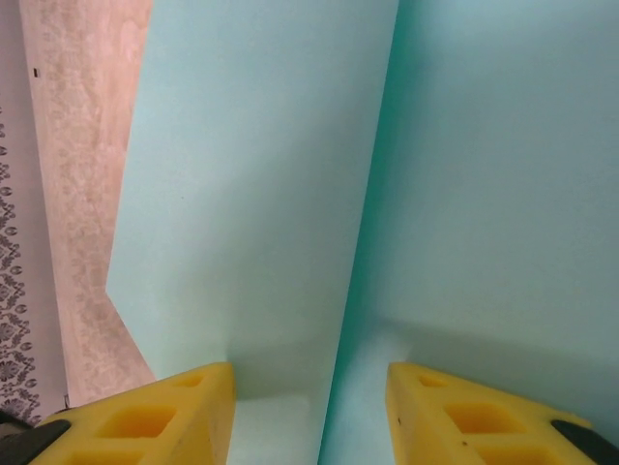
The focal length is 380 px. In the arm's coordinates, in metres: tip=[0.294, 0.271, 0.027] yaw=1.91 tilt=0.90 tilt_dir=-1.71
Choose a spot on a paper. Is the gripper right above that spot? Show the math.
Paper: pixel (261, 194)
Where the gripper would land: (360, 360)
Gap right in the image: about -0.011 m
Gap up in the image: about 0.045 m
Image right, in the arm's axes = (cos(yaw), sin(yaw)) = (cos(1.91), sin(1.91)) = (-0.333, 0.943)
Image up, in the arm's axes = (-sin(yaw), cos(yaw)) = (-0.943, -0.333)
Move = gap right * image right + gap up * image up = -0.011 * (-0.333, 0.943) + 0.045 * (-0.943, -0.333) = (-0.039, -0.025) m
Target = tip + move = (0.294, 0.271) + (-0.039, -0.025) = (0.255, 0.246) m
Distance to move = sqrt((-0.039)^2 + (-0.025)^2) = 0.046 m
Lined up (within 0.02 m)? 0.046 >= 0.02, so no
